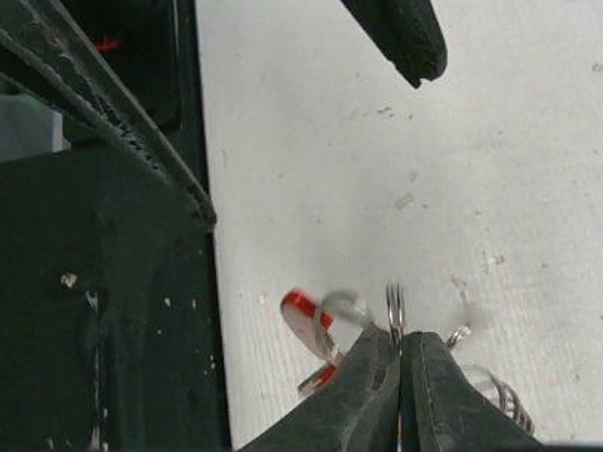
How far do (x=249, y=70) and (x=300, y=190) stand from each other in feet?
0.308

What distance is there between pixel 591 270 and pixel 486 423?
0.263 metres

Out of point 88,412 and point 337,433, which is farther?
point 88,412

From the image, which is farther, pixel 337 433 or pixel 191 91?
pixel 191 91

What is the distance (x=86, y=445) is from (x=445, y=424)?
292 millimetres

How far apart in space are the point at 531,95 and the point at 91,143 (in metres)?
0.265

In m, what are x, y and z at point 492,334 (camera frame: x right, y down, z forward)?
(0.096, 0.055, 0.313)

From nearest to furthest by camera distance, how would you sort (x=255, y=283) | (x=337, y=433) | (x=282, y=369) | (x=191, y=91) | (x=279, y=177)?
(x=337, y=433) < (x=282, y=369) < (x=255, y=283) < (x=279, y=177) < (x=191, y=91)

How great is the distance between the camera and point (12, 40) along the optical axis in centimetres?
11.7

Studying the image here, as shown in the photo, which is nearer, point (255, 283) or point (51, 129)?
point (255, 283)

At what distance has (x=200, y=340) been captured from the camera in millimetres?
347

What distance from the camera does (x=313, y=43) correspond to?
1.371 ft

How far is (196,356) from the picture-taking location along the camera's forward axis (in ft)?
1.128

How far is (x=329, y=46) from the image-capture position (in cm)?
41.4

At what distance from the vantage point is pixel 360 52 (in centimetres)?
40.7

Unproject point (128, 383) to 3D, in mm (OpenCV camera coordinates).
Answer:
(-87, 81, 345)

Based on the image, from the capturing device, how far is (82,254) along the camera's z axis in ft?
1.257

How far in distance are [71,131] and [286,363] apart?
0.202 m

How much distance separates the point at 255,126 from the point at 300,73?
1.77 inches

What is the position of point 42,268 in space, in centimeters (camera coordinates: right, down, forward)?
(-14.1, 2.5, 38.4)

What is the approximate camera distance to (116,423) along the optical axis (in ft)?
1.107

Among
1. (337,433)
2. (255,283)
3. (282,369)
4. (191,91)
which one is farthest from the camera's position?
(191,91)

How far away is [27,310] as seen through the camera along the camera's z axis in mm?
375
